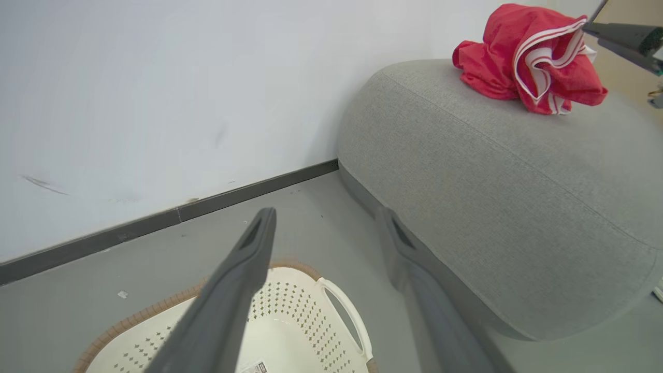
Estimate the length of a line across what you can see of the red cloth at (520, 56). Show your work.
Actual size ≈ 20.5 cm
Edges: (459, 44), (595, 71)
Size in pixels = √((595 − 459)² + (71 − 44)²) = 139 px
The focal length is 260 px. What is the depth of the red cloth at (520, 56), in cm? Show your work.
Depth = focal length × actual size ÷ size in pixels = 260 × 20.5 ÷ 139 = 38.3 cm
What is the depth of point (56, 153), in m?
0.336
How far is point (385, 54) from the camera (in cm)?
57.5
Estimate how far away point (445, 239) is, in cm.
45.4
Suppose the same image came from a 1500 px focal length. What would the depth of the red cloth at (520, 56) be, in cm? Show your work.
Depth = focal length × actual size ÷ size in pixels = 1500 × 20.5 ÷ 139 = 221.2 cm
